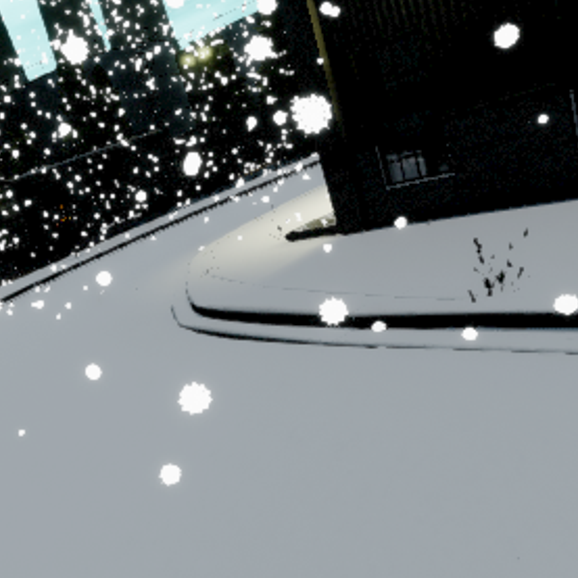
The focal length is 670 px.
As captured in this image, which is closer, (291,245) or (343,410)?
(343,410)

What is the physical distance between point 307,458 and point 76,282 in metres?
21.3

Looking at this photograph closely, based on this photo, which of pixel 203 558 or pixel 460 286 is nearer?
pixel 203 558

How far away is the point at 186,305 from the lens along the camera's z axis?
44.8 feet

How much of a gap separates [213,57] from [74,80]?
14.5m

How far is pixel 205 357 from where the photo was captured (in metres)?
9.85

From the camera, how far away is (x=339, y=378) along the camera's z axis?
7558mm

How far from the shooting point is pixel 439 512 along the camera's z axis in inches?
183

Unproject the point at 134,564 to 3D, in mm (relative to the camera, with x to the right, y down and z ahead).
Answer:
(-1179, 2139, 4832)

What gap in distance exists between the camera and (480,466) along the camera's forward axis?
5116 millimetres

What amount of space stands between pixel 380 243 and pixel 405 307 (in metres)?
4.42

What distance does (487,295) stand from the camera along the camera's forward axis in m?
7.99

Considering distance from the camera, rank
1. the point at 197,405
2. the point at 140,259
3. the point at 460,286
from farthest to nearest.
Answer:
the point at 140,259 → the point at 460,286 → the point at 197,405

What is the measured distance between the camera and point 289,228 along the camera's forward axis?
18.4 m

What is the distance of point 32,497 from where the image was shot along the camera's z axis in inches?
258

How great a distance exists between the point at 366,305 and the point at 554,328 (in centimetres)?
242

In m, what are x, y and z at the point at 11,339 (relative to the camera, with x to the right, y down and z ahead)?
(-7.56, 1.34, 17.16)

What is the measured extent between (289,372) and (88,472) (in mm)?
2719

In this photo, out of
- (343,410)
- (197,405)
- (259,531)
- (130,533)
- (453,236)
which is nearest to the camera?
(197,405)

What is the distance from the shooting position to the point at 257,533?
4874mm

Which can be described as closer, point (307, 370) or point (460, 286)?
point (307, 370)

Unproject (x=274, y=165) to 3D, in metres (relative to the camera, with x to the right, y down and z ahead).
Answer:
(-1.51, -8.80, 52.02)

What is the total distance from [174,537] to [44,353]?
32.0ft
